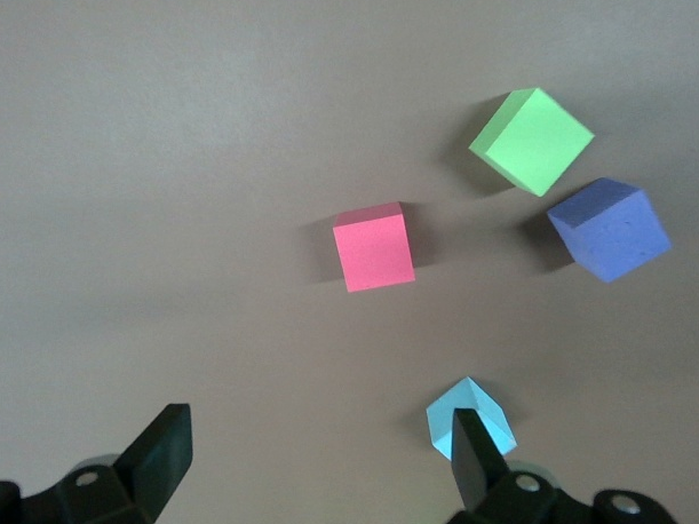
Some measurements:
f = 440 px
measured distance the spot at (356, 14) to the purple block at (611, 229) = 28.0 cm.
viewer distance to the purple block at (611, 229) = 36.5 cm.
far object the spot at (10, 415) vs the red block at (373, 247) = The spot at (10, 415).
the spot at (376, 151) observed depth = 41.0 cm.
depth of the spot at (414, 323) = 46.4 cm.
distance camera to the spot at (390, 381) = 48.7 cm.
